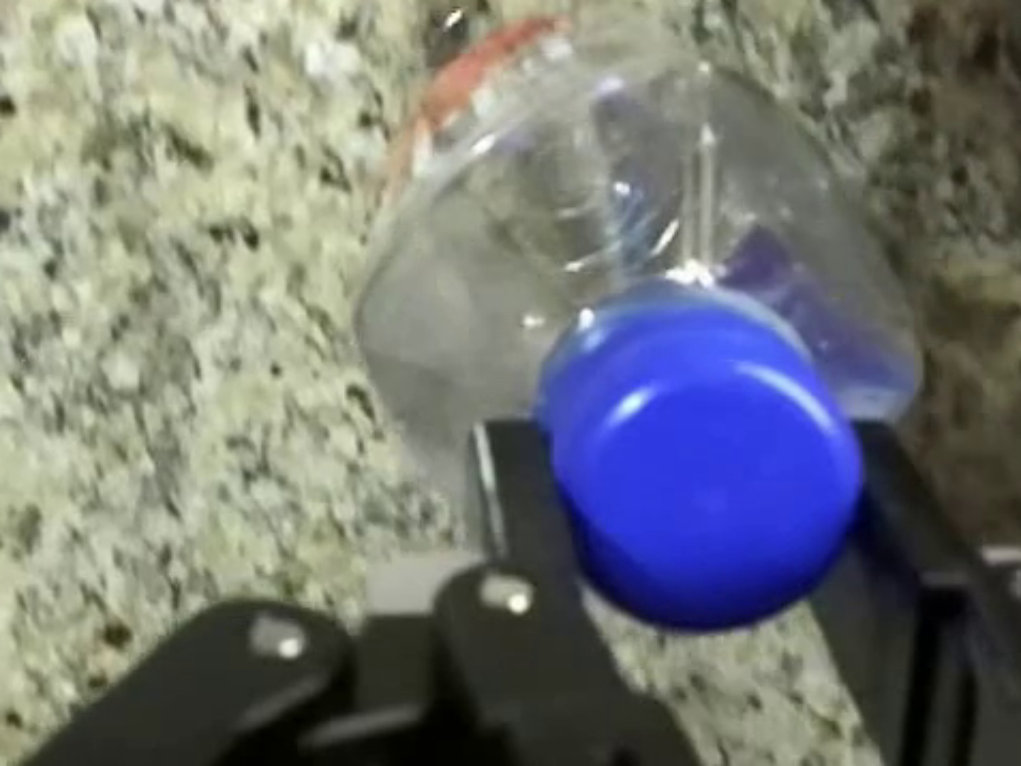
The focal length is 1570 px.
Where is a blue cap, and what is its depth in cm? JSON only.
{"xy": [709, 471], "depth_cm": 15.4}
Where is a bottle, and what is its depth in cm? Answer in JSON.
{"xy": [623, 268], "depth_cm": 18.9}
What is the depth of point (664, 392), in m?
0.155
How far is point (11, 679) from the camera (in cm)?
41.0
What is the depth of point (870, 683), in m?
0.153
